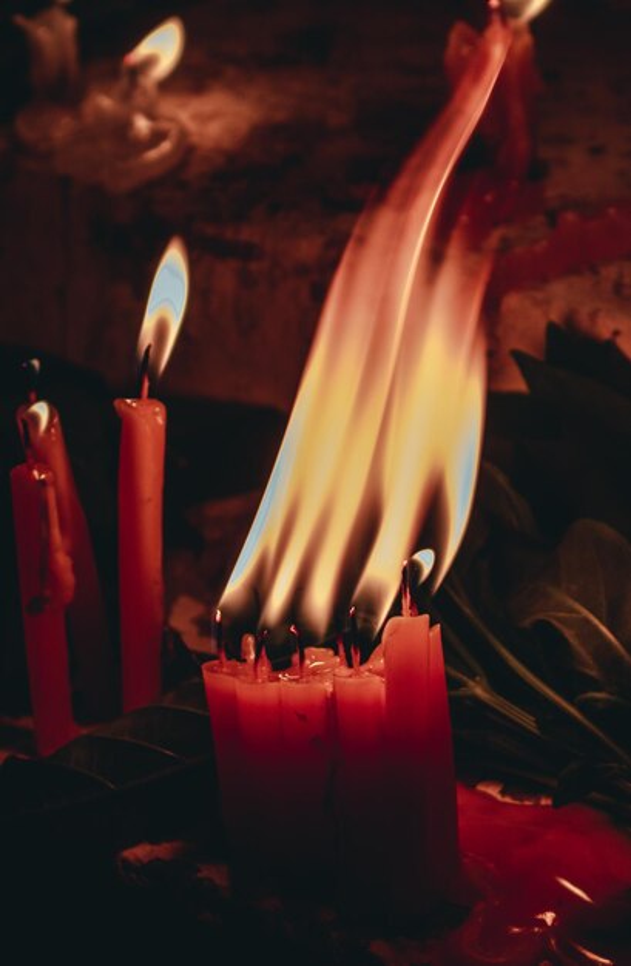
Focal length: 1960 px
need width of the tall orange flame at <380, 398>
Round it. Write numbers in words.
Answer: five centimetres
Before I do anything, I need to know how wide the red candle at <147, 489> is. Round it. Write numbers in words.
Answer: one centimetre
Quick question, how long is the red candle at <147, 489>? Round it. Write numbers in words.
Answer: twelve centimetres
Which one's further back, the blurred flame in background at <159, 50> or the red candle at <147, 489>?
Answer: the blurred flame in background
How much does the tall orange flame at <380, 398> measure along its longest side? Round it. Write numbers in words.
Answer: seventeen centimetres
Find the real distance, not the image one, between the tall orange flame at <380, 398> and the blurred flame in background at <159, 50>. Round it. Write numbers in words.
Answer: thirty-two centimetres
